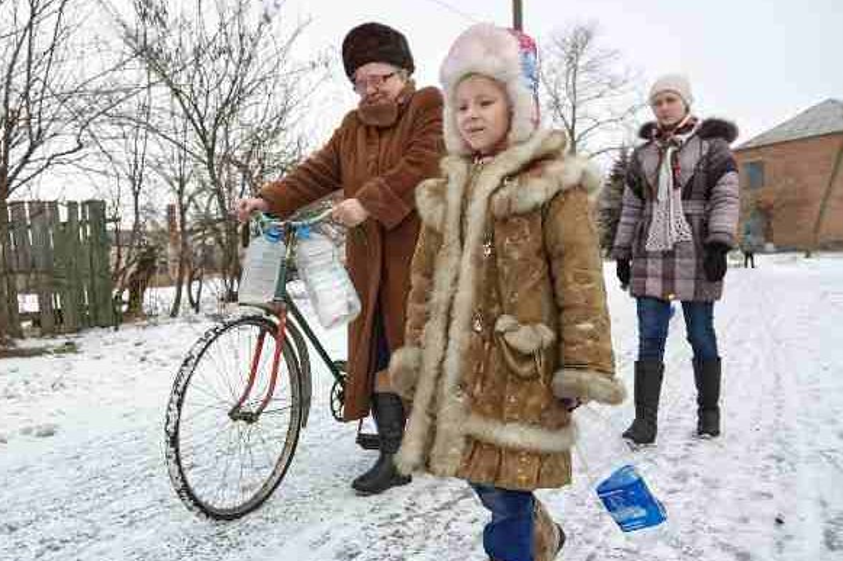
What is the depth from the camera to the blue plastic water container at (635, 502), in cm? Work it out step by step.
Edge pixels: (613, 470), (653, 527)
Actual span across the view ≈ 19.9 cm
Span in the image = sqrt((653 - 613)^2 + (527 - 470)^2) = 70 px
Focal length ≈ 700 px
Depth = focal length * actual span / span in the image = 700 * 19.9 / 70 = 199.0 cm
